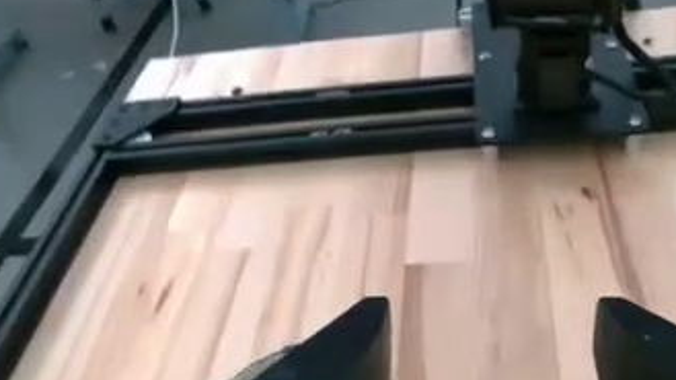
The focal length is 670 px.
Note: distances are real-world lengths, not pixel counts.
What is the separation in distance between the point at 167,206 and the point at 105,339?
0.400 feet

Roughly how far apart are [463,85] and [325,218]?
163mm

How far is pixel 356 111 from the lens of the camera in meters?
0.564

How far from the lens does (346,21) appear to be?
2.472 metres

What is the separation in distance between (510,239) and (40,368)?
31.2 cm

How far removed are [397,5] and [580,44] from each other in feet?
6.987

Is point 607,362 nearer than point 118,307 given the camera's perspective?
Yes

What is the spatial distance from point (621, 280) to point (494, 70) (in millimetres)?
218

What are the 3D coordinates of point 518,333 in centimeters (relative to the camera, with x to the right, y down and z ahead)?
(10.6, 8.4, 37.7)

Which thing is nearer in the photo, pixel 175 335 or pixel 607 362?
pixel 607 362

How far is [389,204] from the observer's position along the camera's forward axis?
0.483 metres

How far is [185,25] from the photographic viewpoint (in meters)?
2.678

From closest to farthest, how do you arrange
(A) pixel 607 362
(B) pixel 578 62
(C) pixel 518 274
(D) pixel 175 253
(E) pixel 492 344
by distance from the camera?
(A) pixel 607 362 < (E) pixel 492 344 < (C) pixel 518 274 < (B) pixel 578 62 < (D) pixel 175 253

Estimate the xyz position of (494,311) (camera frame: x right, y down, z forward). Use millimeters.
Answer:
(95, 73, 393)

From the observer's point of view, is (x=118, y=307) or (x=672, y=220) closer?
(x=672, y=220)

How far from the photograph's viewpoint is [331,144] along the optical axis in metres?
0.533

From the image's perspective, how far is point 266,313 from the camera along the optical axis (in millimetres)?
434

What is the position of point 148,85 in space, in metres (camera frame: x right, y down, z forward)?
(-0.176, -0.099, 0.670)

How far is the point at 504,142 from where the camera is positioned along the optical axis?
47.5 centimetres

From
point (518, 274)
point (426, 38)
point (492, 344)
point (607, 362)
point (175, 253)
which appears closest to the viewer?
point (607, 362)

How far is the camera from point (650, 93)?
468mm

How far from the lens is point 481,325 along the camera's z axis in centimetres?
38.7

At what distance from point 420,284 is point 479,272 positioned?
0.128 feet
